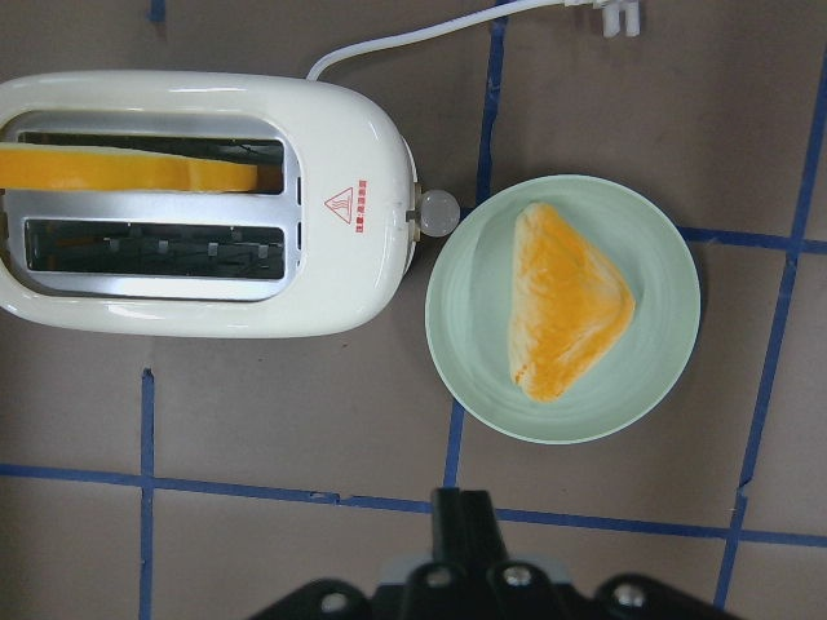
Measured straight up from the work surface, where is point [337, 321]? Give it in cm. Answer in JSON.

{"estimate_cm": 15.4}

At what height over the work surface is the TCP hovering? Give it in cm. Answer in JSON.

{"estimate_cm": 30.3}

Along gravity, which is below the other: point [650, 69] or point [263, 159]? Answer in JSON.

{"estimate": "point [650, 69]"}

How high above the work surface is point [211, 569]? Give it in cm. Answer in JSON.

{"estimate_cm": 0.0}

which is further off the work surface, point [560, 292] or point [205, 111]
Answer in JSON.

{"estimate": "point [205, 111]"}

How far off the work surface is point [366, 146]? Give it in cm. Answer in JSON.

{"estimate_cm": 15.5}

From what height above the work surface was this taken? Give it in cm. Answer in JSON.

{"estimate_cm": 45.0}

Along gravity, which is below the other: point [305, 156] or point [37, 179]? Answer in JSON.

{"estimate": "point [305, 156]"}

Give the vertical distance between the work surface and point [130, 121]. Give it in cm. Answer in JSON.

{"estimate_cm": 15.6}

